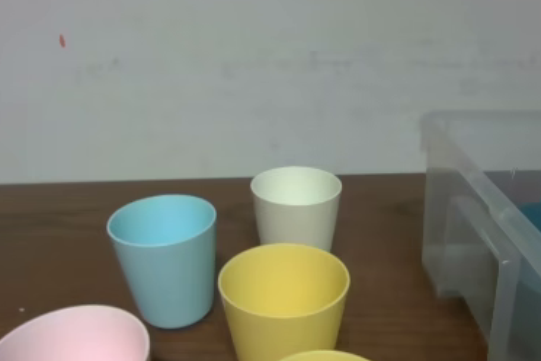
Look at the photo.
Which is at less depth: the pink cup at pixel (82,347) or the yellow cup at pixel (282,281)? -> the pink cup
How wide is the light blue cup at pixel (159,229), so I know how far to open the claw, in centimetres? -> 6.6 centimetres
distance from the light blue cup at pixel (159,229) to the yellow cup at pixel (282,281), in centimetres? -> 11.4 centimetres
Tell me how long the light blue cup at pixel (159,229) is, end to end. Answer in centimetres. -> 9.9 centimetres
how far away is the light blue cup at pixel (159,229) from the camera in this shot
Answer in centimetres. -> 36.3 centimetres
